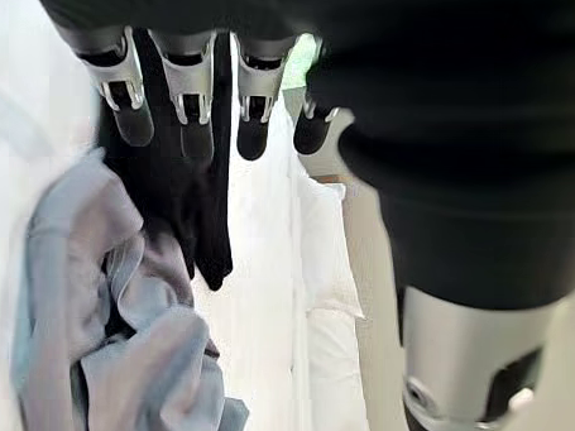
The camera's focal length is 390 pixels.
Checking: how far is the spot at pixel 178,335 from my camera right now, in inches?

9.9 in

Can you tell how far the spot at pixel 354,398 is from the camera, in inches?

40.8 in

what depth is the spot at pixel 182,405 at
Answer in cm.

24.2 cm

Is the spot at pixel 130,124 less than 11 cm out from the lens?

No

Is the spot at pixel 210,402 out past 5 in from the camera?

Yes

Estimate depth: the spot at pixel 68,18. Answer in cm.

8.6 cm

